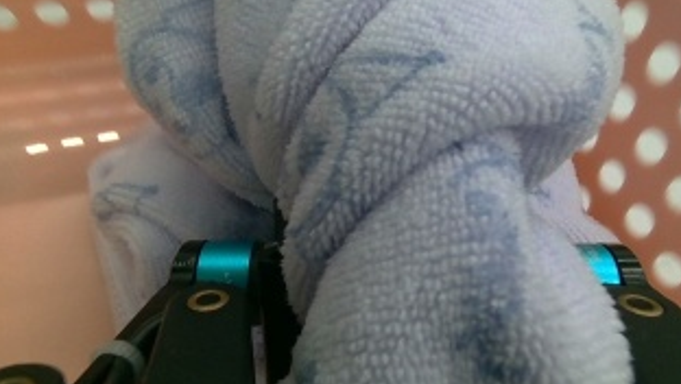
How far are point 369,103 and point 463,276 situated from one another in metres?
0.03

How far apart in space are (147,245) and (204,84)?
0.144 feet

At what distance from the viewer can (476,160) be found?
0.209ft

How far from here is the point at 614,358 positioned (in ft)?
0.20

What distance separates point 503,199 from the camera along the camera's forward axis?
62 millimetres

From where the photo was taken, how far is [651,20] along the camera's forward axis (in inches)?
4.76

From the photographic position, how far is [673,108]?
0.12 m

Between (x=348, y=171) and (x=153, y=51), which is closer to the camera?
(x=348, y=171)

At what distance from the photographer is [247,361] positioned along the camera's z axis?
6.6cm

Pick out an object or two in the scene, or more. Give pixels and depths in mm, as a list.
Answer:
- bunched lilac towel (411, 136): 64 mm

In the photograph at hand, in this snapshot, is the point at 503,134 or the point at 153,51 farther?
the point at 153,51

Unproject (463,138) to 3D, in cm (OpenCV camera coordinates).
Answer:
(1.7, -0.7, 6.4)

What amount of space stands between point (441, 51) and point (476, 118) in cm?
1.0

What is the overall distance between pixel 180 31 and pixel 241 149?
25 mm

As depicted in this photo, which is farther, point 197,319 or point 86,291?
point 86,291

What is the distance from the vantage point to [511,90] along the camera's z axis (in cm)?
6.3

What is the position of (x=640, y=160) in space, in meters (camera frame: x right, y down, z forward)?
(0.084, -0.009, 0.130)

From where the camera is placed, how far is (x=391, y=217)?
2.55 inches
